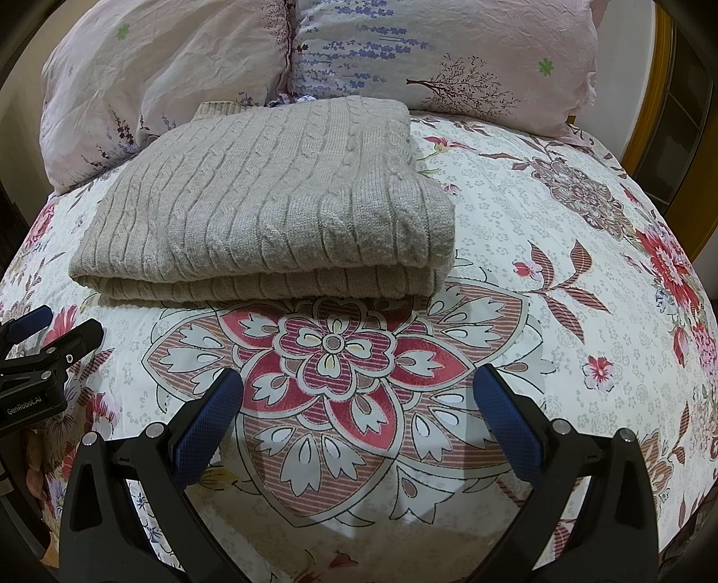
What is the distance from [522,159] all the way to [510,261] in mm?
162

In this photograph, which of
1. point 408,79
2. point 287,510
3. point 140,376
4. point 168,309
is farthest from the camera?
point 408,79

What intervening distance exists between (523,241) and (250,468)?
194 millimetres

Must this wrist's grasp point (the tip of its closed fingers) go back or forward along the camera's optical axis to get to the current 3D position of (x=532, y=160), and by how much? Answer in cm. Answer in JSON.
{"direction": "forward", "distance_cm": 9.5}

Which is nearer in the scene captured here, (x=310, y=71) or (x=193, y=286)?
(x=193, y=286)

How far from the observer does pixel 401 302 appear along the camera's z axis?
0.433 feet

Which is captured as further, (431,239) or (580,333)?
(580,333)

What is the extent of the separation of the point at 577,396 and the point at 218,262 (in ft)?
0.571

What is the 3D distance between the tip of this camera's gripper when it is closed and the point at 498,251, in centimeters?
10.6

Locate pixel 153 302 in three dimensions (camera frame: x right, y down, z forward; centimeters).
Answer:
(-12.2, 0.6, 13.3)

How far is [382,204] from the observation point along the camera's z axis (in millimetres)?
91

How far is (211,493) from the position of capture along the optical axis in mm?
77

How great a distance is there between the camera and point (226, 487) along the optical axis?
0.260 ft

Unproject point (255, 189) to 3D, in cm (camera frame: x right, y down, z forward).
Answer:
(-4.5, -4.5, 10.8)

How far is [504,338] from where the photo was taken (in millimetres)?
117

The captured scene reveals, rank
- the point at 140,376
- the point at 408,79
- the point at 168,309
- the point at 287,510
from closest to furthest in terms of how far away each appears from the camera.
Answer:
the point at 287,510
the point at 140,376
the point at 168,309
the point at 408,79

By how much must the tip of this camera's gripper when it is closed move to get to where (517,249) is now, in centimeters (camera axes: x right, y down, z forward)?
(9.8, -6.4, 2.2)

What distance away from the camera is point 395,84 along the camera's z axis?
0.222 m

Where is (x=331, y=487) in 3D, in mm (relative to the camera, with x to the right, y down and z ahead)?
(-10, 71, 83)

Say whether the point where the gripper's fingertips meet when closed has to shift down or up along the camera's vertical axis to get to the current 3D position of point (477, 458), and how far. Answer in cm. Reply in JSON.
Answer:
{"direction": "down", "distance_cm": 2.7}

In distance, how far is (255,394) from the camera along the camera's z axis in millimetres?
105

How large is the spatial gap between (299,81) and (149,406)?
0.316m

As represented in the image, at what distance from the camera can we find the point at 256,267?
0.345 feet

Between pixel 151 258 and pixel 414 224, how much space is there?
0.119 metres

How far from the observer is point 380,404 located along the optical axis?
10.3cm

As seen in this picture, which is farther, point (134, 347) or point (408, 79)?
point (408, 79)

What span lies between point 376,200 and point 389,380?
70 millimetres
